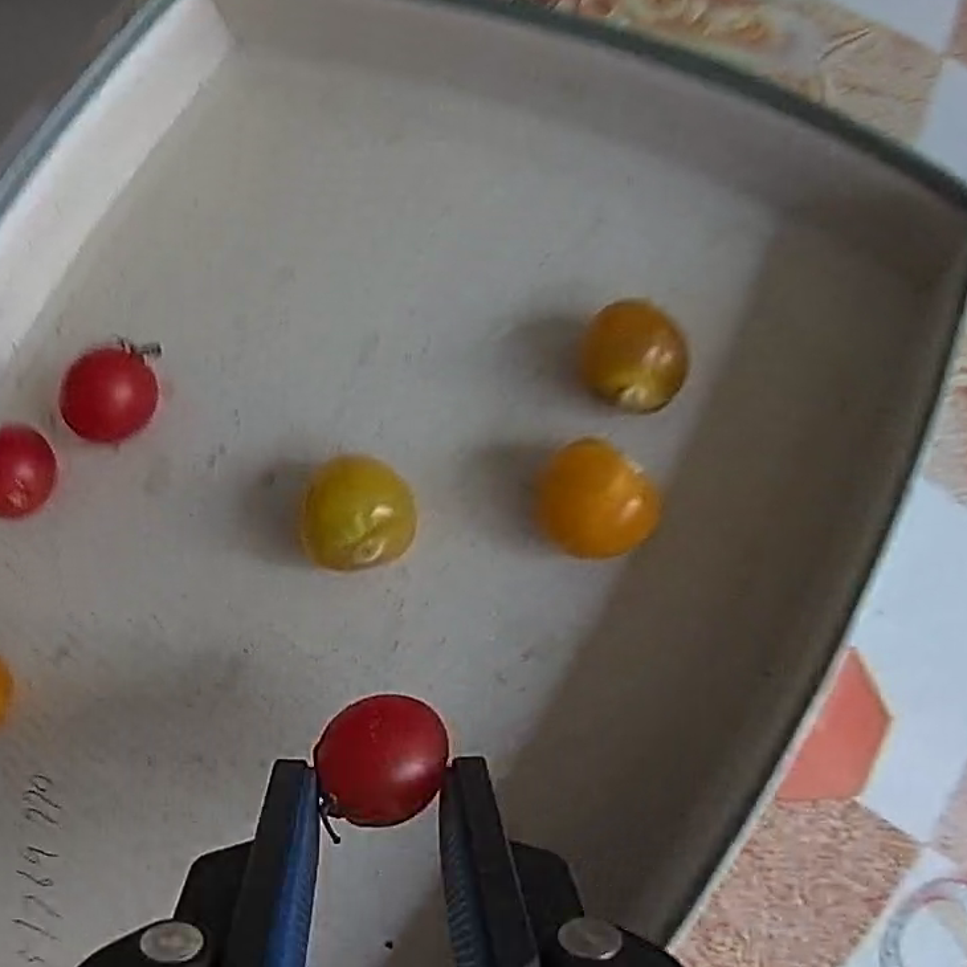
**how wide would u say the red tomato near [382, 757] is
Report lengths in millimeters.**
19 mm

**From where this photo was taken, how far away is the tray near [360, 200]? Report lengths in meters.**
0.180 m

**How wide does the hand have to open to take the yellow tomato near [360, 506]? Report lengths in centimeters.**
2.1 cm

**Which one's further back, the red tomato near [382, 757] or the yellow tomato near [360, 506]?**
the yellow tomato

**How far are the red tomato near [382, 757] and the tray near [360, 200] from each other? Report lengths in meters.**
0.135 m

